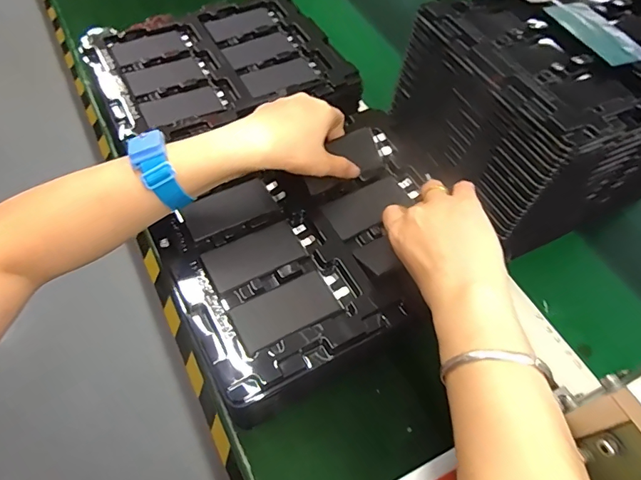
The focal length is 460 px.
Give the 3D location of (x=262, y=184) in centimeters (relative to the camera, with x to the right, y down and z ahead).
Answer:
(-5.6, -5.4, 44.8)

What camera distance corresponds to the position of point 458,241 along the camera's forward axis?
0.31 metres

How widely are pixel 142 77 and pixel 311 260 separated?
0.31 m

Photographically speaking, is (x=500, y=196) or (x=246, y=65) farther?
(x=246, y=65)

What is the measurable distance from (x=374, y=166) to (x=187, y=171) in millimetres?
198

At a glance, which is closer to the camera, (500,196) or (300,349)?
(300,349)

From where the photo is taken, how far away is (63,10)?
2.509ft

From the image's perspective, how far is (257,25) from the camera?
23.32 inches

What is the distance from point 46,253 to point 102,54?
1.001 feet

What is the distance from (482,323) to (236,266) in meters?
0.21

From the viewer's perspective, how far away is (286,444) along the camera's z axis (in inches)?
15.92

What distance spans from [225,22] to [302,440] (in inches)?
19.97

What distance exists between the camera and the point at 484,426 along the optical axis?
0.744 ft

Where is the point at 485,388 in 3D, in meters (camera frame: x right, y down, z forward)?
(0.085, 0.077, 0.237)

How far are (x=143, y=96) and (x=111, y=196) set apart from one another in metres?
0.22

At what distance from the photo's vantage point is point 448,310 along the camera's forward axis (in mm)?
284

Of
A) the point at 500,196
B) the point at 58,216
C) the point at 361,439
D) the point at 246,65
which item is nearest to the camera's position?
the point at 58,216

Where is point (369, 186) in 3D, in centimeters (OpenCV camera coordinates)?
(4.8, -5.1, 45.0)

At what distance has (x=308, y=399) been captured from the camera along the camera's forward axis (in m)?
0.41

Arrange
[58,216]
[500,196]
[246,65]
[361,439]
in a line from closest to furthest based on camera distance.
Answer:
[58,216] → [361,439] → [500,196] → [246,65]

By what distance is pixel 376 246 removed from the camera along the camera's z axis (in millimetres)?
414

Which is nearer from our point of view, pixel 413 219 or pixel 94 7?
pixel 413 219

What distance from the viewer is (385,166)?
18.51 inches
